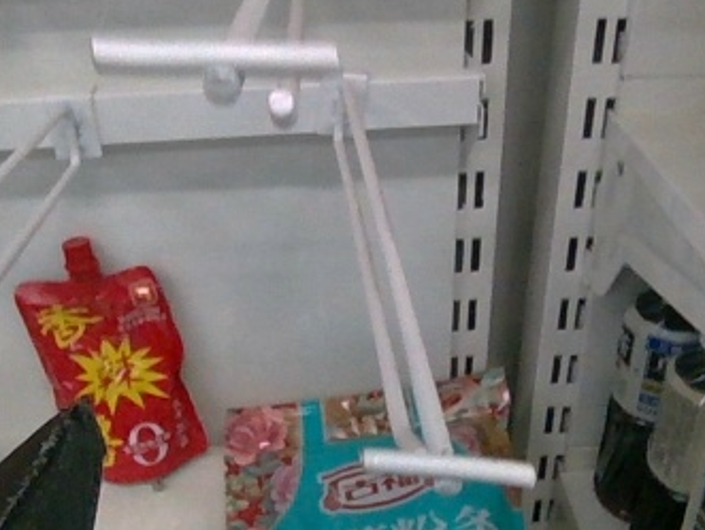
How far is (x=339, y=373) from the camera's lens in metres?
0.613

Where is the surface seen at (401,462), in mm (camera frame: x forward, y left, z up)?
(174, -10, -40)

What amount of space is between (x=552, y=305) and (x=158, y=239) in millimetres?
268

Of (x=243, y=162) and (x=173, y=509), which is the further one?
(x=173, y=509)

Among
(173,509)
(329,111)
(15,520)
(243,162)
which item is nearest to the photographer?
(15,520)

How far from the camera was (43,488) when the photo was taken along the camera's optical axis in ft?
0.274

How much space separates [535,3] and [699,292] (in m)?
0.213

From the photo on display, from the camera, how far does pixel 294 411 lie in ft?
2.004

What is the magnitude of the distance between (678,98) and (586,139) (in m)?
0.060

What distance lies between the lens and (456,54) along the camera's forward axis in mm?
499

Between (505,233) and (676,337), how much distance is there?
13.4 centimetres

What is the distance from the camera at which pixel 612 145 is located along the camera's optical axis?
1.713 ft

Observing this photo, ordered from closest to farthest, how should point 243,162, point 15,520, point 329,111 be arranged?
point 15,520 → point 329,111 → point 243,162

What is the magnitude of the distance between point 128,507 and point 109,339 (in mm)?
116

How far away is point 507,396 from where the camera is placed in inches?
24.19

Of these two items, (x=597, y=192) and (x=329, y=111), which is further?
(x=597, y=192)

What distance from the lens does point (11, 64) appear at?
464mm

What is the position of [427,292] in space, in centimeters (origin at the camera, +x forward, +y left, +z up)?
(59.1, -5.2, -2.0)

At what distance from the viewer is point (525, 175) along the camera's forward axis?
57.9cm

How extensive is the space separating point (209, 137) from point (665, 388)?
0.309 metres

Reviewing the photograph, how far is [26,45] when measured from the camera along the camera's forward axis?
460 mm

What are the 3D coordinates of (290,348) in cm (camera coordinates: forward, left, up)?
(59.5, 4.2, -5.8)

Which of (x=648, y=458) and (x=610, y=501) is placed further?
(x=610, y=501)
